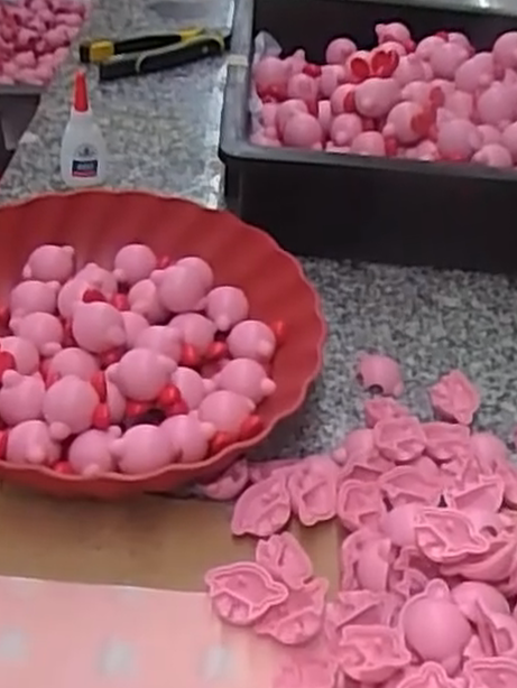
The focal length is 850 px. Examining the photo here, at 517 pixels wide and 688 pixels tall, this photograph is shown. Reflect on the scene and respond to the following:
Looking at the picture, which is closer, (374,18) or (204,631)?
(204,631)

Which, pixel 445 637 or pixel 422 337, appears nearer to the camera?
pixel 445 637

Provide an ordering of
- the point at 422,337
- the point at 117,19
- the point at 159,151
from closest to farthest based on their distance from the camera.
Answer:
the point at 422,337
the point at 159,151
the point at 117,19

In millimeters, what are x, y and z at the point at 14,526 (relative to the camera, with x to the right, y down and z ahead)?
(-120, 90, 421)

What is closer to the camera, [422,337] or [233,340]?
[233,340]

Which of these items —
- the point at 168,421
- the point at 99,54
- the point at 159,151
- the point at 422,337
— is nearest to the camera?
the point at 168,421

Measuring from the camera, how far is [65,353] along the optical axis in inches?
18.89

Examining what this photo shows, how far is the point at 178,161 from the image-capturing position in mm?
688

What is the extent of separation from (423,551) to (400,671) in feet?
0.193

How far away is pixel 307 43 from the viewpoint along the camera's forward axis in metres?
0.762

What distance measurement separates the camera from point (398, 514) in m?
0.422

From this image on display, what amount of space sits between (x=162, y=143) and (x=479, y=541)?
44.2cm

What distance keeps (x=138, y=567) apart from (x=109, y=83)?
496mm

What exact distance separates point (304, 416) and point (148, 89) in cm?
41.2

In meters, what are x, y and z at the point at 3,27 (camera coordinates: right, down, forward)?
(-0.372, -0.463, 1.235)

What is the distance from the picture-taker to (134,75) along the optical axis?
778 mm

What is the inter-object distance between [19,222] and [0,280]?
1.65 inches

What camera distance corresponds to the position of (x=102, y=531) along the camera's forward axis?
426mm

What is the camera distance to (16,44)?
1211mm

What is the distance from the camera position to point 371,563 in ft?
1.300

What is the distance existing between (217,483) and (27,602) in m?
0.106

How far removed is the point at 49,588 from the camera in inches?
15.68

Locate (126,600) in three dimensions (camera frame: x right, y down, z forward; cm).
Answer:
(-6.2, 11.9, 39.9)
